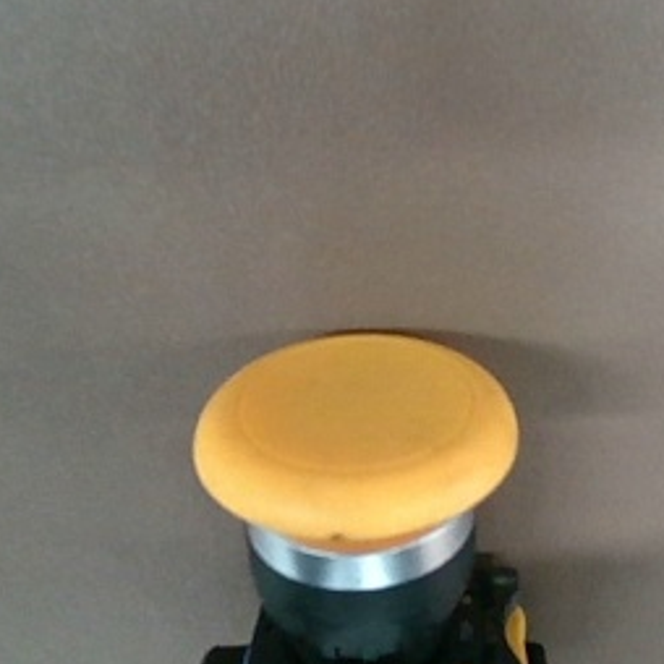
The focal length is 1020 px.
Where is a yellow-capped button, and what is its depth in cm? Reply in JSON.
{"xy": [346, 440], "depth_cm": 11.9}
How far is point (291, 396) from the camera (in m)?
0.125
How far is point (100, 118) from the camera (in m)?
0.127
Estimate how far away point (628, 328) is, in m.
0.136
